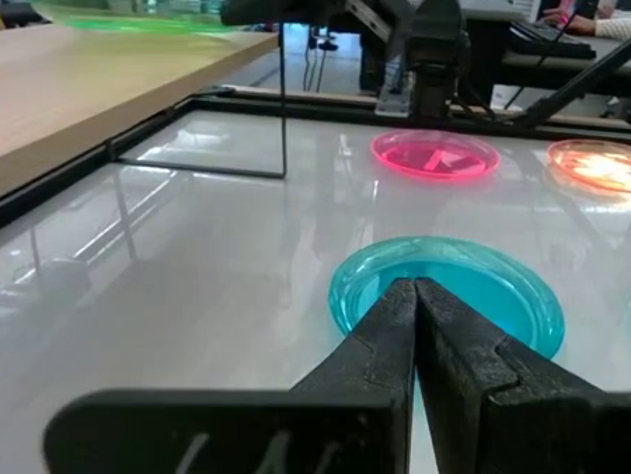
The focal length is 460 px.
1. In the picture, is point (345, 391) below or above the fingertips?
below
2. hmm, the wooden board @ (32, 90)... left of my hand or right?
left
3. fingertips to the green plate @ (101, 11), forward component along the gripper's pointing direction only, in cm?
29.7 centimeters
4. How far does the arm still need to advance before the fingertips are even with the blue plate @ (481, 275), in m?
0.211 meters
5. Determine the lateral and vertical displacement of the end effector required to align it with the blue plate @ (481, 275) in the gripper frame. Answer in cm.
7.2 centimeters right, 9.5 centimeters down
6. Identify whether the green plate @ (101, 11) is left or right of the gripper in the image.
left
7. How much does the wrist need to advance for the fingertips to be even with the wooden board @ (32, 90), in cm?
13.2 centimeters
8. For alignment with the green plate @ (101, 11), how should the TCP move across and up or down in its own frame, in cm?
22.6 centimeters left, 9.4 centimeters up
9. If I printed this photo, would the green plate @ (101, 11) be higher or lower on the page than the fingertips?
higher
